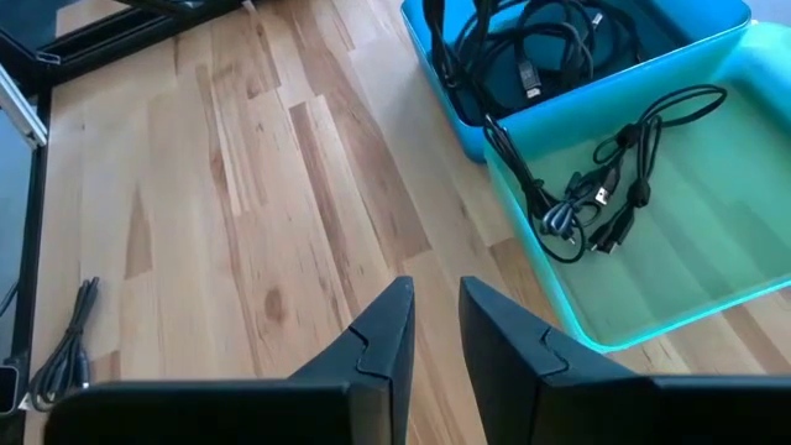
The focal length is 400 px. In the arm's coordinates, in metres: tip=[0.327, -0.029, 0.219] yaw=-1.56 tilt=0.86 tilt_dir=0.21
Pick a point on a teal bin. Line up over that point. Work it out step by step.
Teal bin: at (701, 258)
Spot straight below the gripper: (484, 382)
Offset right in the picture ≈ 0.179 m
Offset up in the picture ≈ 0.087 m
Picture right, in the arm's axes = (cos(yaw), sin(yaw)) = (cos(-1.56), sin(-1.56)) = (0.011, -1.000)
Picture up, in the arm's axes = (-sin(yaw), cos(yaw)) = (1.000, 0.011)
Move = offset right · picture right + offset up · picture up = 0.179 · (0.011, -1.000) + 0.087 · (1.000, 0.011) = (0.089, -0.178) m
Goal = tip + move = (0.327, -0.029) + (0.089, -0.178) = (0.416, -0.207) m
Distance to move = √(0.089² + (-0.178)²) = 0.199 m
Lined up already (within 0.02 m)? 0.199 ≥ 0.02, so no
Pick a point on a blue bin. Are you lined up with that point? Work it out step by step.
Blue bin: at (676, 22)
Spot straight below the gripper: (484, 382)
Offset right in the picture ≈ 0.222 m
Offset up in the picture ≈ 0.328 m
Picture right, in the arm's axes = (cos(yaw), sin(yaw)) = (cos(-1.56), sin(-1.56)) = (0.011, -1.000)
Picture up, in the arm's axes = (-sin(yaw), cos(yaw)) = (1.000, 0.011)
Move = offset right · picture right + offset up · picture up = 0.222 · (0.011, -1.000) + 0.328 · (1.000, 0.011) = (0.330, -0.218) m
Goal = tip + move = (0.327, -0.029) + (0.330, -0.218) = (0.657, -0.247) m
Distance to move = √(0.330² + (-0.218)²) = 0.396 m
Lined up (within 0.02 m)? 0.396 ≥ 0.02, so no
